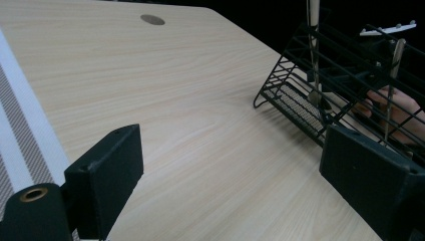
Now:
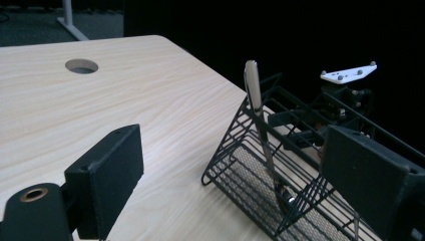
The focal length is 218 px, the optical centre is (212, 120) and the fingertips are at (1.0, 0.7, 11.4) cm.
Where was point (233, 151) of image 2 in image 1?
[278, 86]
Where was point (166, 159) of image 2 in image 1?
[224, 87]
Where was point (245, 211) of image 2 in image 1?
[292, 121]
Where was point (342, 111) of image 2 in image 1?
[378, 63]
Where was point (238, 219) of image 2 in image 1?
[284, 132]
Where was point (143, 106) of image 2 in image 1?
[203, 52]
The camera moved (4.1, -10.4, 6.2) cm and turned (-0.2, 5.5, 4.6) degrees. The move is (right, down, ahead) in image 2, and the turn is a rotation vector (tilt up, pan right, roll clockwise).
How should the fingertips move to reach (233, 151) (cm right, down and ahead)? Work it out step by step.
In image 1: (278, 86)
Lens distortion: small
Corrected for the turn = (278, 86) rotated by (0.2, -5.5, -4.6) degrees = (253, 82)
Disparity in y = 82 - 151 = -69 px
Pixels from centre = 82 - 120 = -38 px
Depth = (focal length * move down - pixels from centre * move ahead) / disparity = (218 * (-10.4) - (-38) * 6.2) / (-69) = (-2267.2 - (-235.6)) / (-69) = -2031.6 / (-69) = 29.4 cm
Right of the camera = (x - centre x) * depth / focal length = (233 - 212) * 29.4 / 218 = 2.8 cm
Down from the camera = (y - centre y) * depth / focal length = (151 - 120) * 29.4 / 218 = 4.2 cm
Offset = (right, down, depth) - fingertips = (2.8, 4.2, 29.4) - (1.0, 0.7, 11.4) = (1.8, 3.5, 18.0) cm
Between the fingers? no
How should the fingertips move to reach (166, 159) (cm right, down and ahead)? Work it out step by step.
In image 1: (224, 87)
Lens distortion: small
Corrected for the turn = (224, 87) rotated by (0.2, -5.5, -4.6) degrees = (200, 86)
Disparity in y = 86 - 159 = -73 px
Pixels from centre = 86 - 120 = -34 px
Depth = (focal length * move down - pixels from centre * move ahead) / disparity = (218 * (-10.4) - (-34) * 6.2) / (-73) = (-2267.2 - (-210.8)) / (-73) = -2056.4 / (-73) = 28.2 cm
Right of the camera = (x - centre x) * depth / focal length = (166 - 212) * 28.2 / 218 = -6.0 cm
Down from the camera = (y - centre y) * depth / focal length = (159 - 120) * 28.2 / 218 = 5.0 cm
Offset = (right, down, depth) - fingertips = (-6.0, 5.0, 28.2) - (1.0, 0.7, 11.4) = (-7.0, 4.3, 16.8) cm
Between the fingers? no
